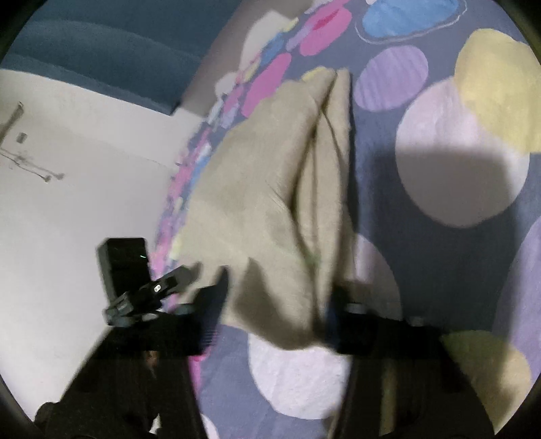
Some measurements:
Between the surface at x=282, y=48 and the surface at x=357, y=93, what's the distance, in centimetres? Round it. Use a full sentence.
The surface at x=282, y=48 and the surface at x=357, y=93 are 34 centimetres apart.

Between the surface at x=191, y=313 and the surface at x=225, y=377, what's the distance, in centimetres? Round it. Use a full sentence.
The surface at x=191, y=313 and the surface at x=225, y=377 are 13 centimetres apart.

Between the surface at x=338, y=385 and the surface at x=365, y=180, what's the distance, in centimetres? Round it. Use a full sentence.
The surface at x=338, y=385 and the surface at x=365, y=180 are 11 centimetres apart.

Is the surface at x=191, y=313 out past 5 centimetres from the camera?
yes

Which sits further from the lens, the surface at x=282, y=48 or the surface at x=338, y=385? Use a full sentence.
Measured from the camera, the farther of the surface at x=338, y=385 and the surface at x=282, y=48 is the surface at x=282, y=48.

